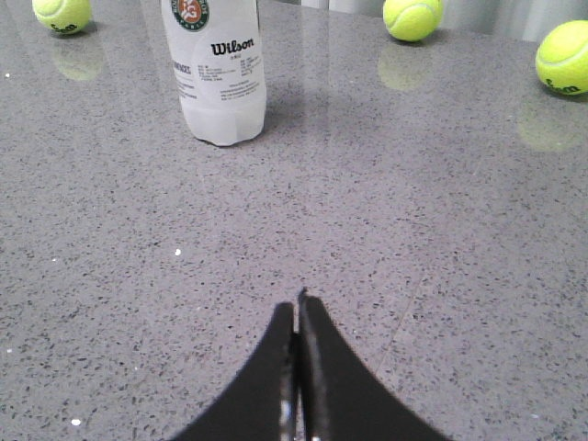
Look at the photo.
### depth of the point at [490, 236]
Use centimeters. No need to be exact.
Around 30 cm.

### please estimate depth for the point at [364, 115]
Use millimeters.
424 mm, roughly.

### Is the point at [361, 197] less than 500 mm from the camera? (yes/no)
Yes

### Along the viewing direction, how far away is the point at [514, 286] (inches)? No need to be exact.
Somewhere near 11 in.

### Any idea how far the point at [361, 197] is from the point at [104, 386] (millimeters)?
Approximately 204 mm.

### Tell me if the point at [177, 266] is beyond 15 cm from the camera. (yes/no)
Yes

